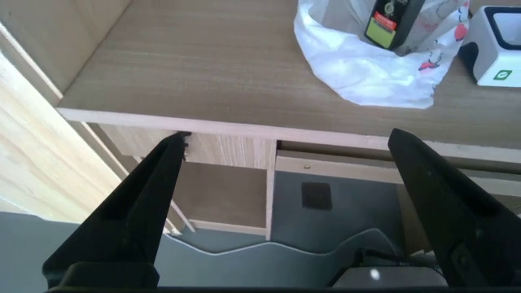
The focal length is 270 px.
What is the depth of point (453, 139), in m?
0.359
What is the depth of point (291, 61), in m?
0.439
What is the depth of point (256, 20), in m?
0.503
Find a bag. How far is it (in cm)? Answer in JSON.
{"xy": [377, 76], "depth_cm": 34.3}
